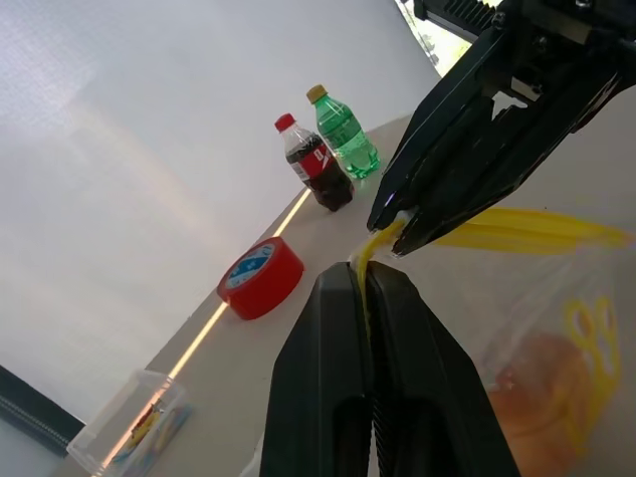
Operator: I'd like the distance from the camera to the orange snack at <544, 371>.
Robot: Roughly 20.5 centimetres.
Operator: the surface at <288, 138> or the surface at <92, 116> nearer to camera
Robot: It looks like the surface at <288, 138> is nearer.
Operator: Compared with the surface at <46, 75>, is the surface at <346, 264> closer to the camera? Reply YES or NO.
Robot: YES.
Operator: how far is the orange snack at <544, 371> from the surface at <92, 116> in real life
Robot: They're about 85.2 centimetres apart.
Operator: What is the true 3D distance from the surface at <42, 24> to the surface at <16, 398>?
Robot: Around 67.2 centimetres.
Operator: Could you check if the surface at <30, 448> is closer to the camera than 150 centimetres? Reply YES or NO.
Robot: YES.
Operator: Let me know the depth of the surface at <16, 398>.
Robot: Estimated at 69.5 centimetres.
Operator: How far does the camera sit from the surface at <42, 24>?
Robot: It's about 71.6 centimetres away.
